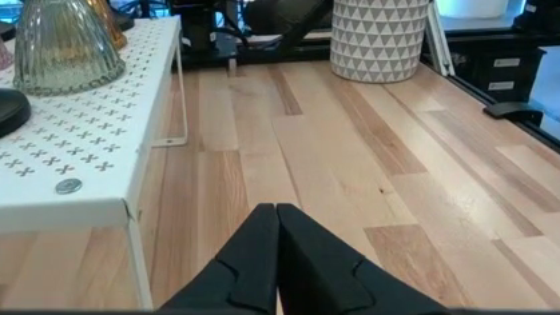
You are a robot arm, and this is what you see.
Looking at this photo, is the point at (x=54, y=23) or the point at (x=487, y=263) farther from where the picture was taken?
Answer:
point at (x=487, y=263)
What's the range from the camera to the point at (x=535, y=122) in cm? Leave out the unit.
Answer:
57.2
How far is the point at (x=146, y=123) from where the picture was taken in cm? Leave out the unit.
Answer:
21.4
Does the point at (x=444, y=99) appear closer to the camera than the point at (x=167, y=195) in this picture? Reply YES or NO.
Answer:
NO
Say whether the point at (x=353, y=8) is located less than 100 cm from the camera that shot this. Reply YES or NO.
Answer:
YES
